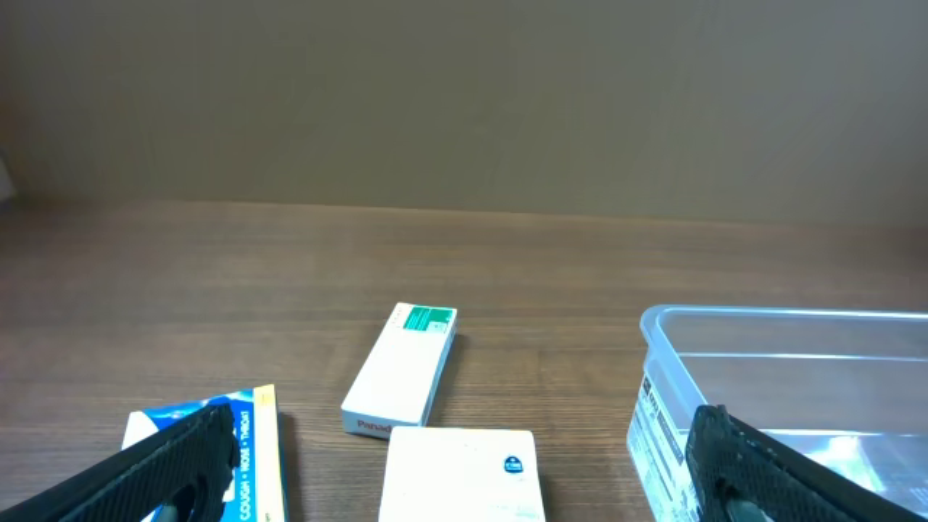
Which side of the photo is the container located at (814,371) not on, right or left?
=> left
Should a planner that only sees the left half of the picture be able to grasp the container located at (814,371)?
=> no
